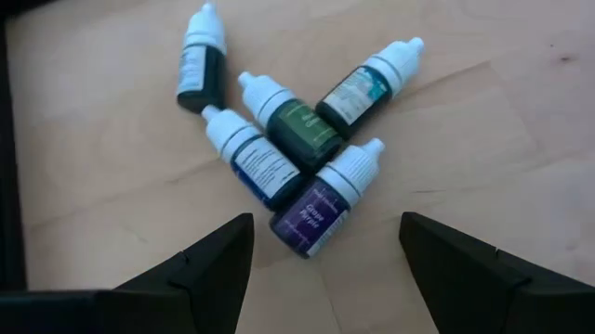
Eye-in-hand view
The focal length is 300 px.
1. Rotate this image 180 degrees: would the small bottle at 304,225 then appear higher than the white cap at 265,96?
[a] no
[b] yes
b
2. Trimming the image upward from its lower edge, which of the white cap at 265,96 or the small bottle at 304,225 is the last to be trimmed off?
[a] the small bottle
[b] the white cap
b
